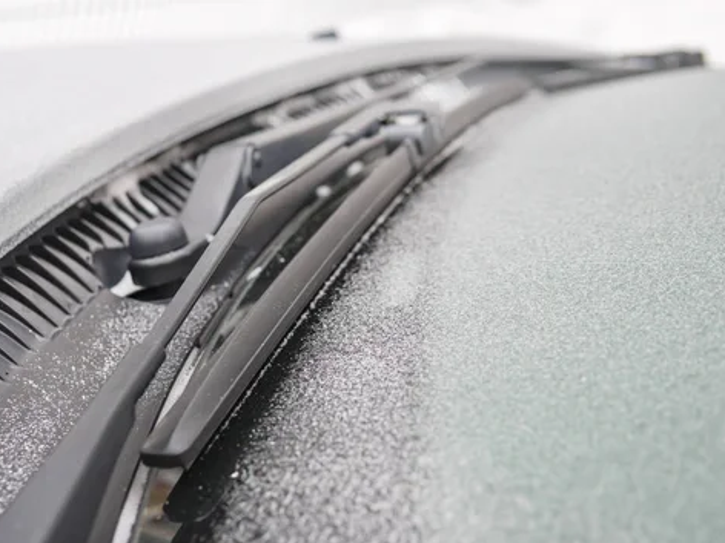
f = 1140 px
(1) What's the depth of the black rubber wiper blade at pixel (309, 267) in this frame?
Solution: 616 millimetres
